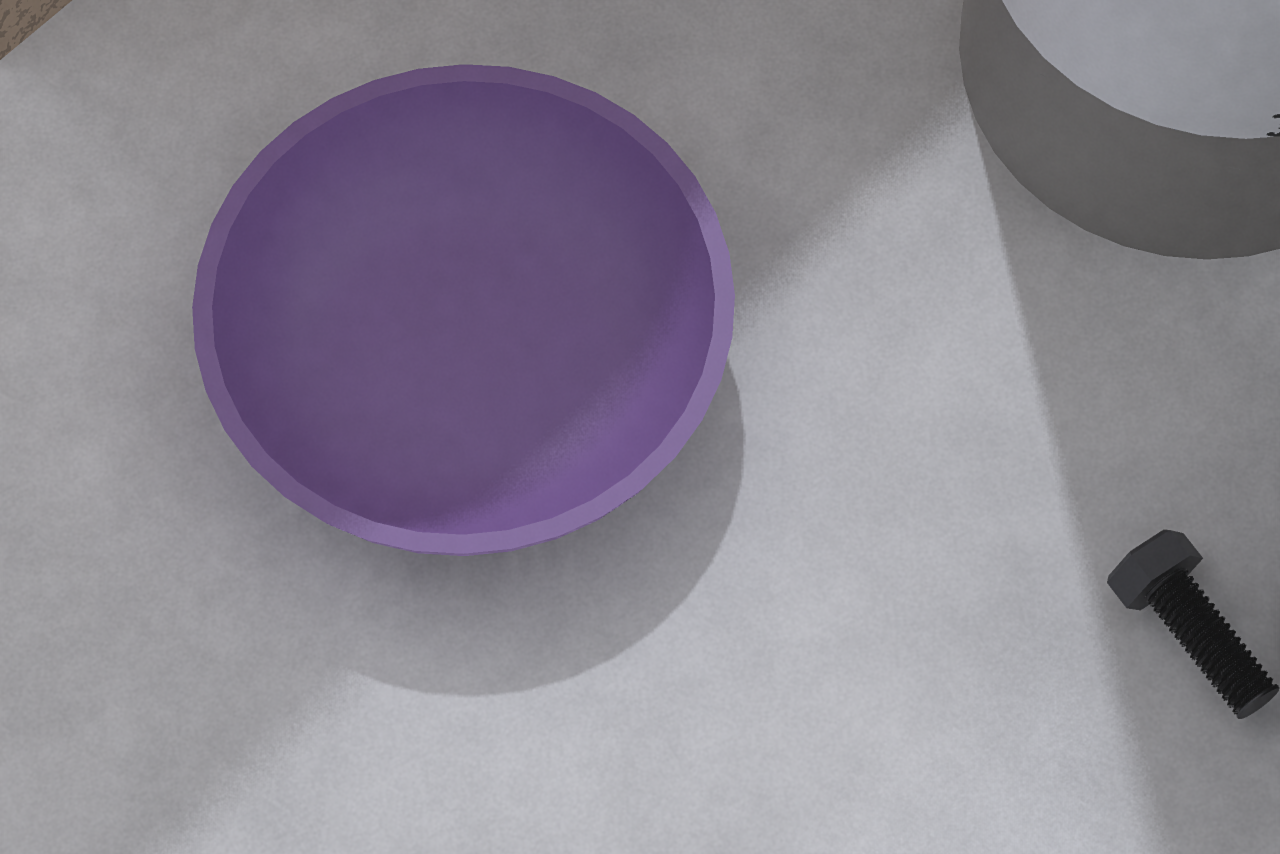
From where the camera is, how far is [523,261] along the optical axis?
53.5 cm

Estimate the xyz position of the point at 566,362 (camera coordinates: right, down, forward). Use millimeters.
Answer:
(-11, -10, 528)

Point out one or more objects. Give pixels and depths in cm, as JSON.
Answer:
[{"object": "bowl", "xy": [463, 309], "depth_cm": 53.2}]

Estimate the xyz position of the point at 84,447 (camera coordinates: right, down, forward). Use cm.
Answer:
(-8.6, 0.3, 52.8)

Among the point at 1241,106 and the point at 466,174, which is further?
the point at 466,174

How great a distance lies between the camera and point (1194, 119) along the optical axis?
0.499 metres

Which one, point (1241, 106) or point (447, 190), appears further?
point (447, 190)

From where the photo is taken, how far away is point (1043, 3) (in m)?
0.497

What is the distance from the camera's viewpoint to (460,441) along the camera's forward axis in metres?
0.523

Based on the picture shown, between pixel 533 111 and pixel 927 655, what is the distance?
0.105m

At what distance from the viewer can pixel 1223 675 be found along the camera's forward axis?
50.3 centimetres

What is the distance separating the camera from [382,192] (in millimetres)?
537

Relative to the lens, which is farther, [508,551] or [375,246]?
[375,246]

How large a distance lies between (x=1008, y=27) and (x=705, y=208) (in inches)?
2.10

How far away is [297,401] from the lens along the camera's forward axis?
524 millimetres

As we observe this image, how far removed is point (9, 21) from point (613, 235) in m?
0.105

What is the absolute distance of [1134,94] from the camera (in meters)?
0.499

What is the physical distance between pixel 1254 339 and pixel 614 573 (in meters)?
0.107
